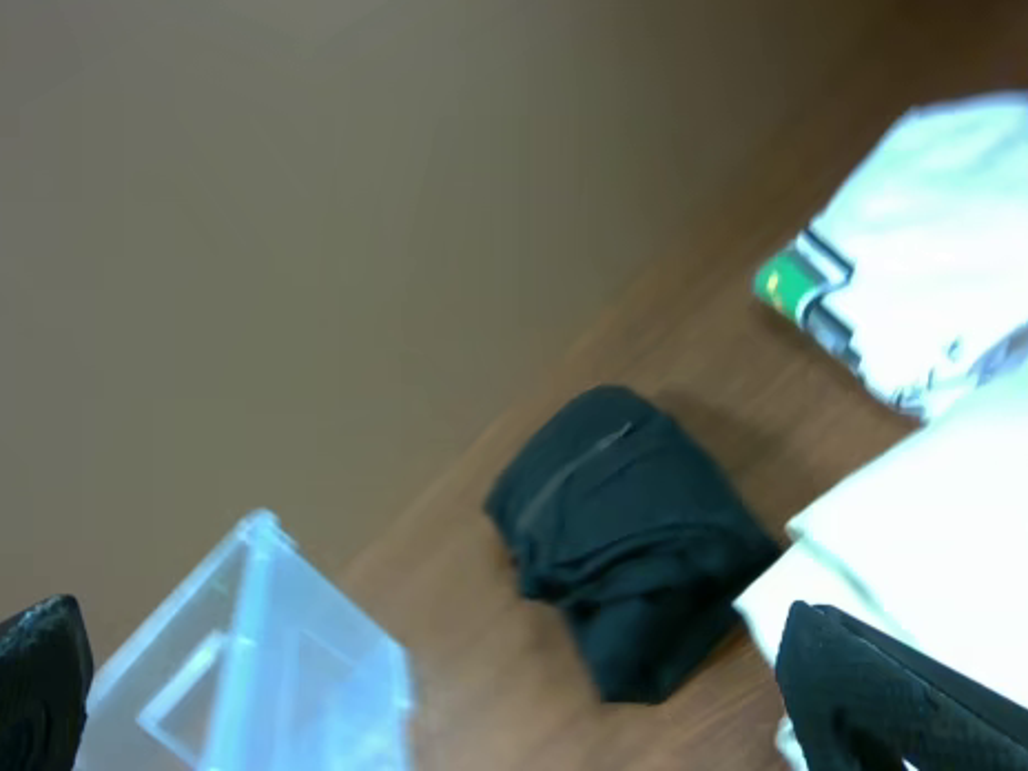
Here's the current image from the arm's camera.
Planning a pinch grasp on the black garment located at [639, 541]: how wide is it? 9.5 centimeters
the depth at the white garment located at [982, 546]? 19.7 centimeters
For the log: distance between the black garment located at [639, 541] and the white garment located at [982, 546]? 12.1 centimeters
How far off is the black garment located at [639, 541] from whoever took this picture? 29.4 centimeters
